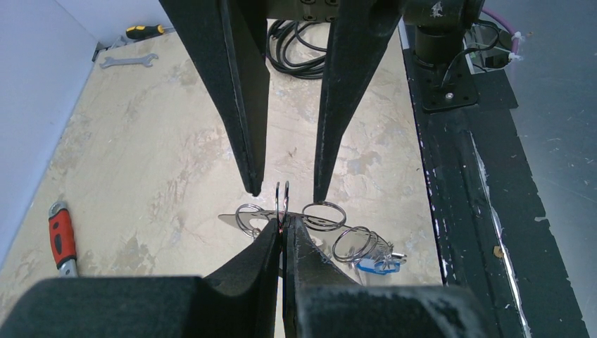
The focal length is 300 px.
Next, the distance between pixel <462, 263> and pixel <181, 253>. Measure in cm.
36cm.
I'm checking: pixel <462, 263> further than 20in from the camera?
No.
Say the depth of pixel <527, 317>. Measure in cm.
29cm.
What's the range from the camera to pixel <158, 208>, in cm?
48cm.
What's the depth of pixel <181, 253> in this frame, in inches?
17in.
